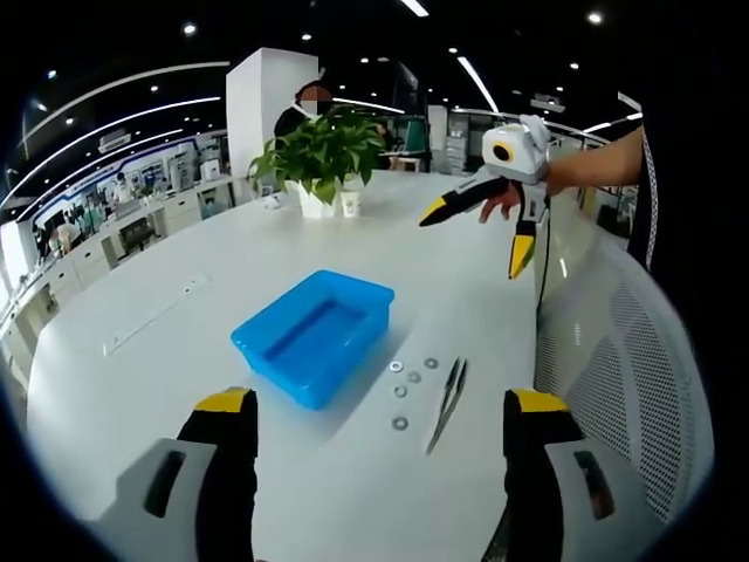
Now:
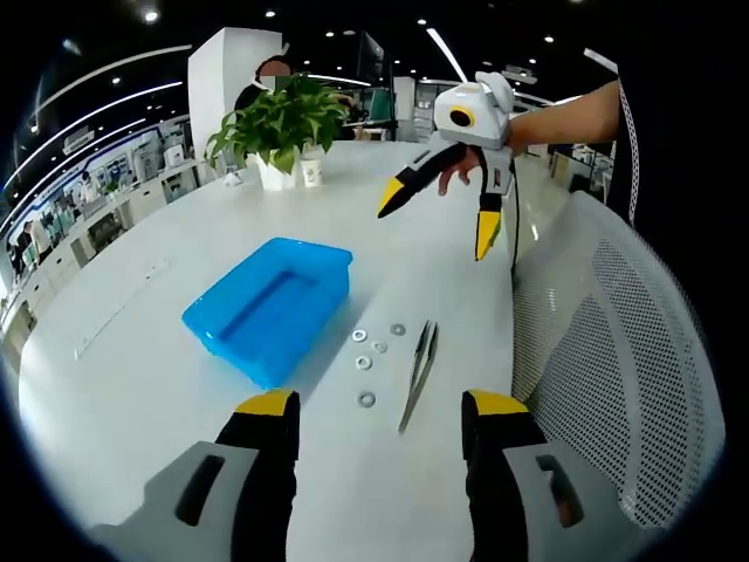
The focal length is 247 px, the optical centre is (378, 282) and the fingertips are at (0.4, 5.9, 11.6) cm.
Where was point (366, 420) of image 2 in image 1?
[399, 442]
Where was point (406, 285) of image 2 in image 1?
[441, 321]
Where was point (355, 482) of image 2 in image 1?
[384, 494]
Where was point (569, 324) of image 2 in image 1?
[586, 364]
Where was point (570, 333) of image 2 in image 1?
[586, 371]
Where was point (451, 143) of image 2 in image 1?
[494, 176]
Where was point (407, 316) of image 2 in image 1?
[440, 351]
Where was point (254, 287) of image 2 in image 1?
[299, 313]
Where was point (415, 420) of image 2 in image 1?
[442, 442]
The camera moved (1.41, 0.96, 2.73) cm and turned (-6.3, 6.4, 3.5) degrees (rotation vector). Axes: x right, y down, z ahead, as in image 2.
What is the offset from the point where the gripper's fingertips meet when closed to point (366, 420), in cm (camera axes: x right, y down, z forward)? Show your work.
Match in image 1: (399, 442)
Lens distortion: too large to triangulate
Estimated depth ≈ 17.6 cm
Right of the camera ≈ -0.9 cm
Down from the camera ≈ 11.1 cm
From the fingertips = (right, down, depth) - fingertips = (-0.9, 11.1, 17.6) - (0.4, 5.9, 11.6) = (-1.3, 5.2, 6.0) cm
Between the fingers? no
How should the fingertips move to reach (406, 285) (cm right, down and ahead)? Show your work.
Match in image 1: (441, 321)
Lens distortion: small
Corrected for the turn = (441, 321) rotated by (6.3, -6.4, -3.5) degrees = (413, 290)
Disparity in x = 413 - 406 = 7 px, too small to triangulate
Estimated depth ≈ 30.9 cm
Right of the camera = (x - centre x) × depth / focal length = (406 - 378) × 30.9 / 247 = 3.5 cm
Down from the camera = (y - centre y) × depth / focal length = (285 - 282) × 30.9 / 247 = 0.4 cm
From the fingertips = (right, down, depth) - fingertips = (3.5, 0.4, 30.9) - (0.4, 5.9, 11.6) = (3.1, -5.5, 19.3) cm
Between the fingers? no
